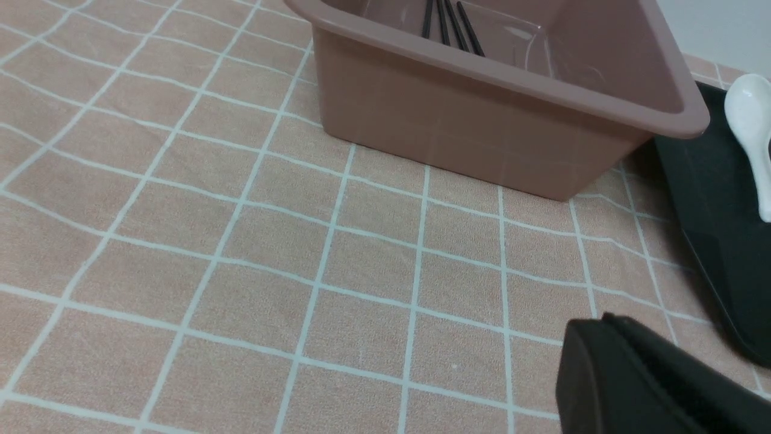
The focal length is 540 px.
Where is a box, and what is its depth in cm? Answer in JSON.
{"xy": [482, 120], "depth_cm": 28.5}
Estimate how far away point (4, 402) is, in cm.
18.5
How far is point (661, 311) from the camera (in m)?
0.30
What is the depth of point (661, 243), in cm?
33.8
